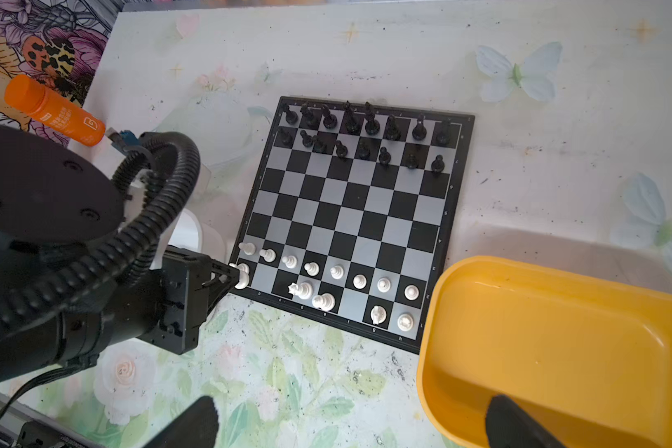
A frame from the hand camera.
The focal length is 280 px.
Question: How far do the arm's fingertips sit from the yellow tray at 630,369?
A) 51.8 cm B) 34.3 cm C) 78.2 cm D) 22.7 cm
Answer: B

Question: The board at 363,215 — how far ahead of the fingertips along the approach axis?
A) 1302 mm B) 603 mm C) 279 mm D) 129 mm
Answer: C

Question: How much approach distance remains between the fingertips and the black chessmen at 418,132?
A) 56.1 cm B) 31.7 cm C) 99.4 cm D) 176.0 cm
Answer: B

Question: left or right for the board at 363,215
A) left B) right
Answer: B

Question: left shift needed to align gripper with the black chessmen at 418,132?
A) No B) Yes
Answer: A

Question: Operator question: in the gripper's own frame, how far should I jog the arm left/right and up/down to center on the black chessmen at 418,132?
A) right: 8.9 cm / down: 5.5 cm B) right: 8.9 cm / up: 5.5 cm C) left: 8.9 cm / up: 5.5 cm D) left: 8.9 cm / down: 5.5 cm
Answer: B

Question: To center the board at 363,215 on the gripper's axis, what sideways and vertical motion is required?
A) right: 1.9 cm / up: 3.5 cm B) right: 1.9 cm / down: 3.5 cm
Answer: B

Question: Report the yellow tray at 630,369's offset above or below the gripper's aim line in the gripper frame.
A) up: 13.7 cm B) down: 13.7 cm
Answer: B

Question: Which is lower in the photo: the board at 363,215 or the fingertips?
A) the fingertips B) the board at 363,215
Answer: A

